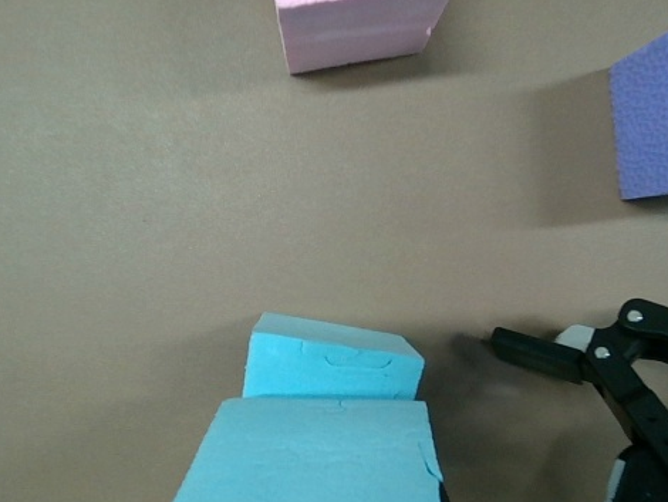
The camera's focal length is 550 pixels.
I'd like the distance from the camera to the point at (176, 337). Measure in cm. 24.3
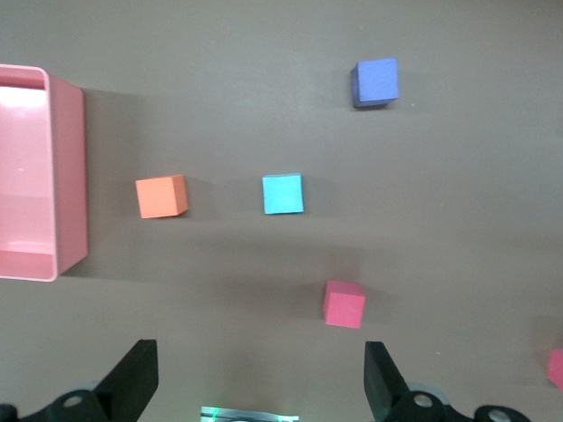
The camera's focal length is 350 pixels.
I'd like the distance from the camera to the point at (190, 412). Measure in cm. 70.1
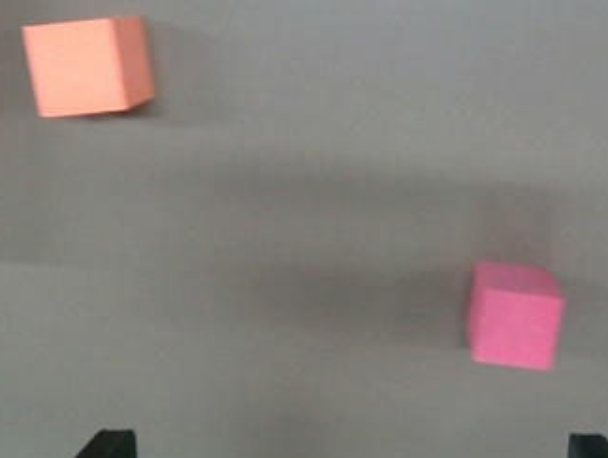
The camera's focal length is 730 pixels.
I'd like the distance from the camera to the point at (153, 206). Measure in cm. 60.1
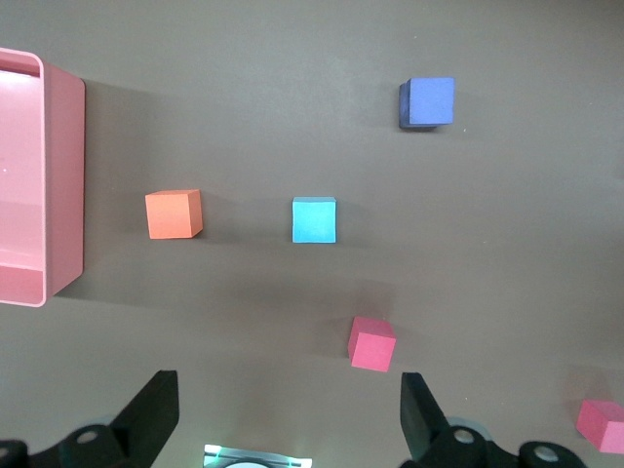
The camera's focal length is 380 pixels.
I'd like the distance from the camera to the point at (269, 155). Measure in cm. 56.9
